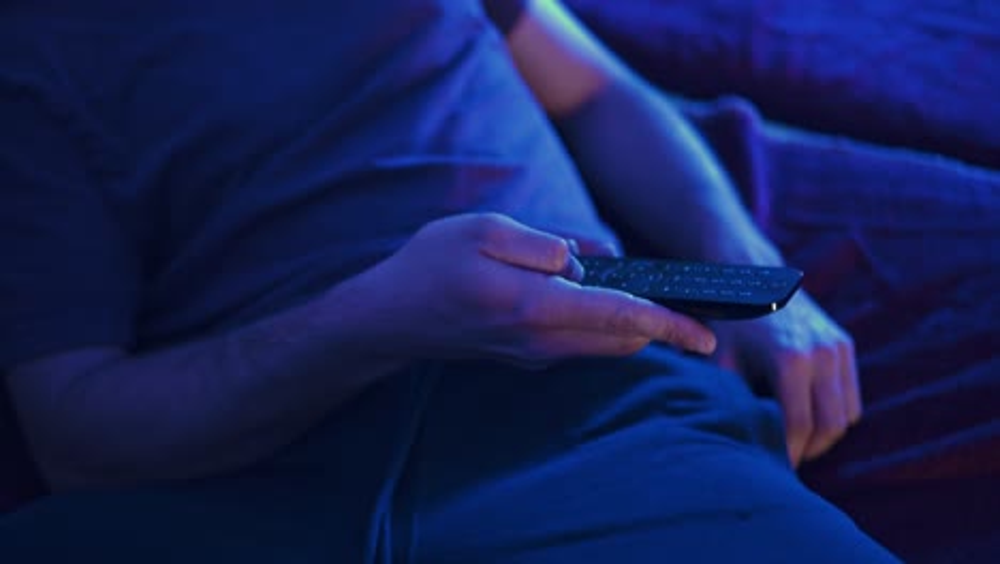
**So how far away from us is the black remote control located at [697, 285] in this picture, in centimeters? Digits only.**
78.7

